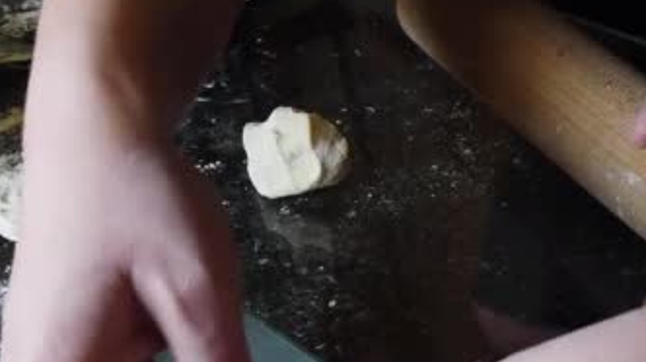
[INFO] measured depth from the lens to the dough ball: 66.0cm
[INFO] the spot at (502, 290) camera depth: 63.9cm
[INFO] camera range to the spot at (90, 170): 47.8cm
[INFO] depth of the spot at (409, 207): 66.8cm
